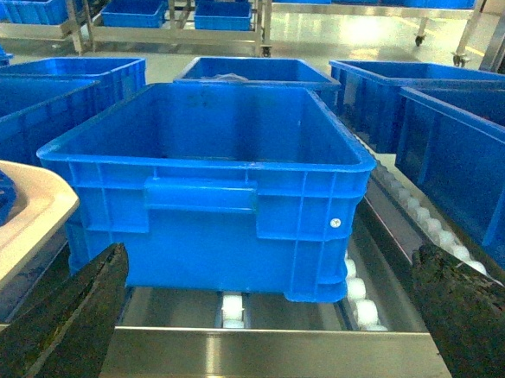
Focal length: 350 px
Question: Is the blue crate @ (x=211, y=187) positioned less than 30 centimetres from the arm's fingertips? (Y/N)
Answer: Y

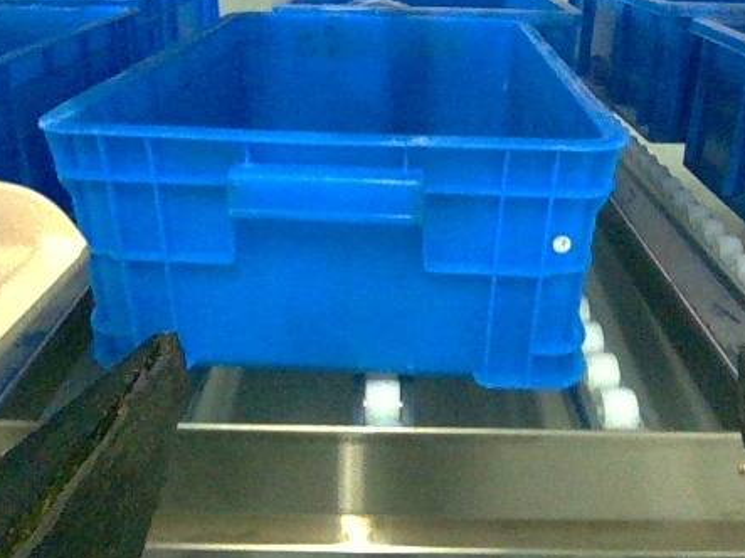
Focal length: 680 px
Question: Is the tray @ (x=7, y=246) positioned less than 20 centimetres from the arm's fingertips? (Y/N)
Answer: N

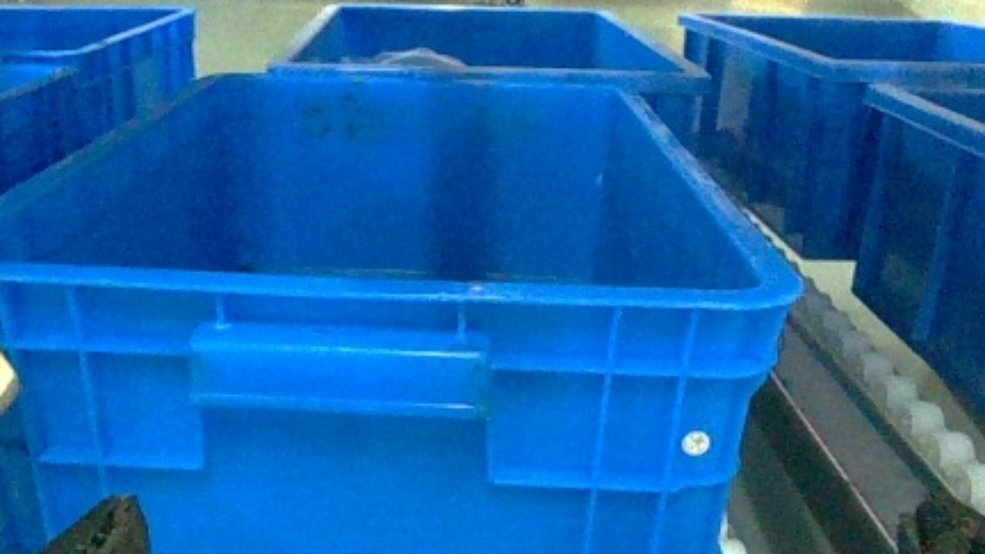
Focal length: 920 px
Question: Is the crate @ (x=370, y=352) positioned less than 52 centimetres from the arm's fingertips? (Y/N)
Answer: Y

